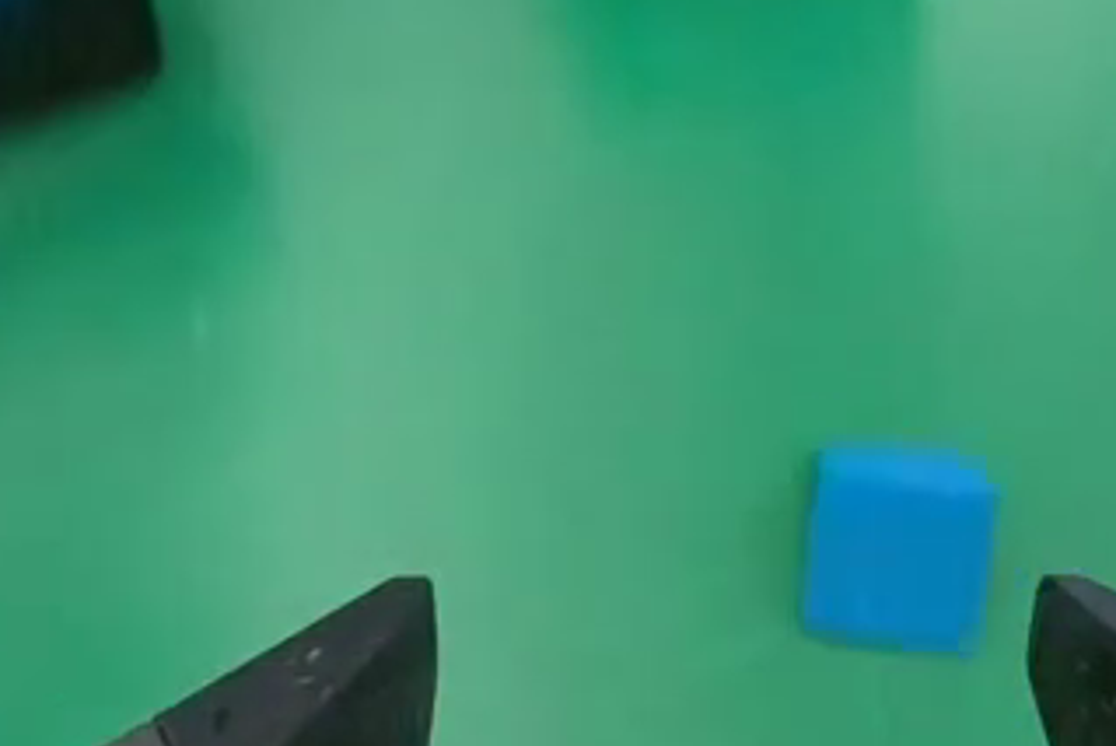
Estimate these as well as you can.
Side to side, the width of the small blue block near (907, 499) is about 31 mm.
The depth of the small blue block near (907, 499) is 197 mm.
